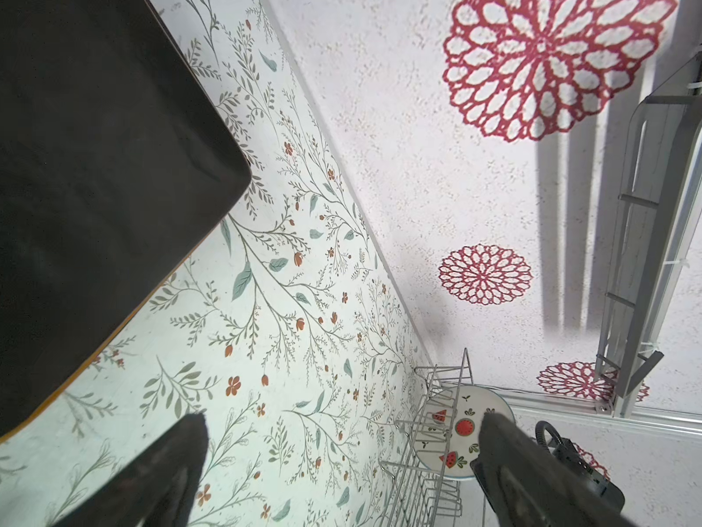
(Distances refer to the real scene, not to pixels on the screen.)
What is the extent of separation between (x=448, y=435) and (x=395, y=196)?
1.446 feet

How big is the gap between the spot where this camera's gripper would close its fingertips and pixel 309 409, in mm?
297

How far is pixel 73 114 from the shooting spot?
0.149 metres

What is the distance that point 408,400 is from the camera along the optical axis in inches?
25.39

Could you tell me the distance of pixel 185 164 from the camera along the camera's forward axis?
0.198m

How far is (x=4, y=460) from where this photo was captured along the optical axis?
0.151 m

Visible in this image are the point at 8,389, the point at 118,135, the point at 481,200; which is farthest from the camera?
the point at 481,200

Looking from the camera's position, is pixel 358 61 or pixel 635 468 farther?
pixel 635 468

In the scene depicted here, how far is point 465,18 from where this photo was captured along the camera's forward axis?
1.102 feet

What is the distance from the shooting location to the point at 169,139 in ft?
0.630

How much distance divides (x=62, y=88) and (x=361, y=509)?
555mm

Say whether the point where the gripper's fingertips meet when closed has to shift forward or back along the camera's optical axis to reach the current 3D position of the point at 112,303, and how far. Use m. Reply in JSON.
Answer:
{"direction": "forward", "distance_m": 0.056}

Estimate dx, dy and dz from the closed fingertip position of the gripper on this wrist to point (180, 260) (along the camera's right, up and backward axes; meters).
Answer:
(-0.104, 0.052, -0.089)

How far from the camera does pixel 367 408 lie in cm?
48.6

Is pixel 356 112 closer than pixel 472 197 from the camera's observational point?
Yes

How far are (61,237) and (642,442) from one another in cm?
108.3

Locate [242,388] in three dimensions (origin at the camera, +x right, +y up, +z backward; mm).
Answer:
(-104, -113, -281)

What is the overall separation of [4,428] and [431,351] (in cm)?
85.5

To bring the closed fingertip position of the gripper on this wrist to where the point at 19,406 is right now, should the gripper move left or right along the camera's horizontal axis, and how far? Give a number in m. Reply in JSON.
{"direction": "left", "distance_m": 0.133}

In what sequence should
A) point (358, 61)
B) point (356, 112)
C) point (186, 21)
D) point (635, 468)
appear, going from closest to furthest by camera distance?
point (186, 21) → point (358, 61) → point (356, 112) → point (635, 468)

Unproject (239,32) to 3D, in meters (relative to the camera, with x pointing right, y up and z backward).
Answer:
(-0.118, 0.230, -0.309)

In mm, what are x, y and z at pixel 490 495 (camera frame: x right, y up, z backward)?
(43, -67, -93)

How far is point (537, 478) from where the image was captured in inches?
2.76

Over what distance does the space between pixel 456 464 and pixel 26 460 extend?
0.584 metres

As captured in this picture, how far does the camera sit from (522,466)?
0.076 m

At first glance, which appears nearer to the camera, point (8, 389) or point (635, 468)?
point (8, 389)

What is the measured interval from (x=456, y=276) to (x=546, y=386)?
451mm
